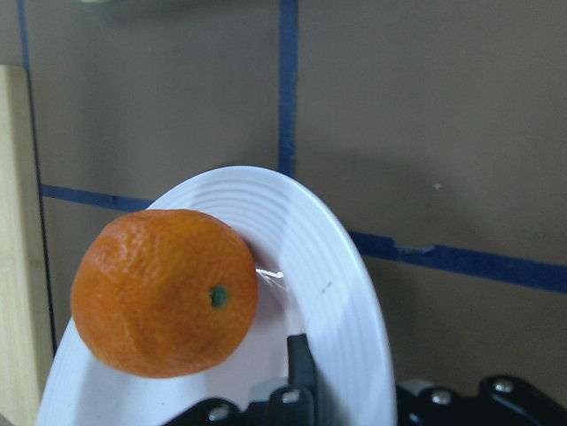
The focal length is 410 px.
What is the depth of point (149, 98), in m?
0.243
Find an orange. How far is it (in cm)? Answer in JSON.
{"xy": [164, 292], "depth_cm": 14.5}
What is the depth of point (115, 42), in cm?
25.1
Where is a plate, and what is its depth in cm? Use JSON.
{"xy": [323, 297], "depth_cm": 13.7}
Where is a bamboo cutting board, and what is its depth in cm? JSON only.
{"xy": [27, 351], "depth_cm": 36.7}
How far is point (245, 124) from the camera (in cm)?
20.7
